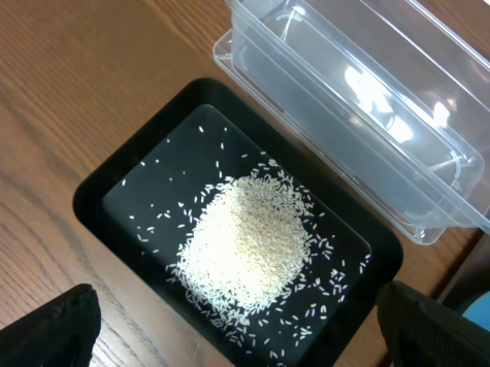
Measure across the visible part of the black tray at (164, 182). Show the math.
Actual size ≈ 28.3 cm
Edge pixels: (135, 135), (352, 334)
Size in pixels = √((352 - 135)² + (334 - 135)²) = 294 px
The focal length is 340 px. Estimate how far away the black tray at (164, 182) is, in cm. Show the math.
Distance from the camera = focal length × actual size / size in pixels = 340 × 28.3 / 294 = 32.7 cm
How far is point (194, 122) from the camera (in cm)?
36.3
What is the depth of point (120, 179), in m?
0.338
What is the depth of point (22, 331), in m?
0.068
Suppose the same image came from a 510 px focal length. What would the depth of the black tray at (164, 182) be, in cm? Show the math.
Distance from the camera = focal length × actual size / size in pixels = 510 × 28.3 / 294 = 49.1 cm
